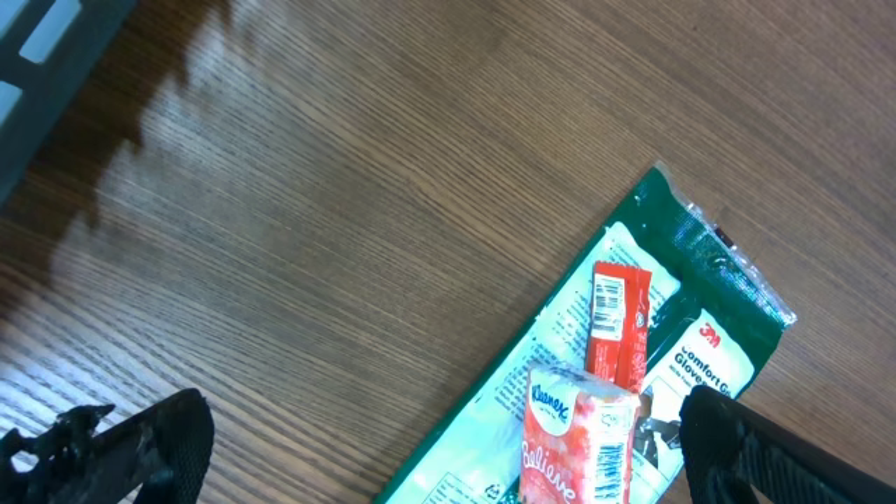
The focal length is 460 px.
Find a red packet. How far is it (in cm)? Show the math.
Location: (620, 301)
Edges: (590, 325), (648, 330)
Apparent size = sqrt((648 - 590)^2 + (330 - 325)^2) = 58 px
Actual size: about 3.0 cm
Distance = focal length * actual size / apparent size = 460 * 3.0 / 58 = 23.8 cm
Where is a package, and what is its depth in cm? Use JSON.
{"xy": [580, 408], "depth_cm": 18.9}
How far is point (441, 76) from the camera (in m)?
0.233
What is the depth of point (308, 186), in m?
0.220
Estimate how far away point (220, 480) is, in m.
0.216
